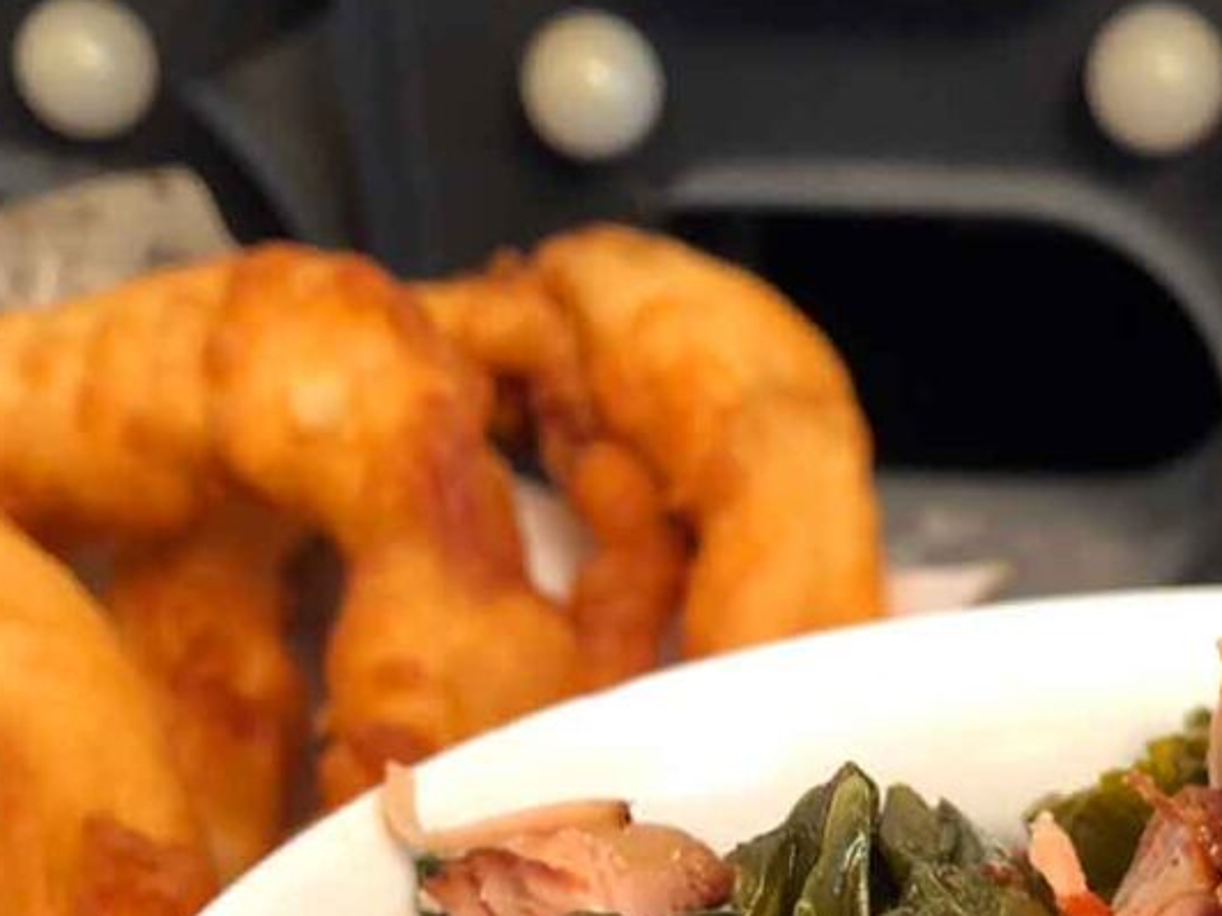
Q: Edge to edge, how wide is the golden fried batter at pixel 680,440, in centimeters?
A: About 3 cm, judging by the image.
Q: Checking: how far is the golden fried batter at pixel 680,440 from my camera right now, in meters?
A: It's 0.35 m away.
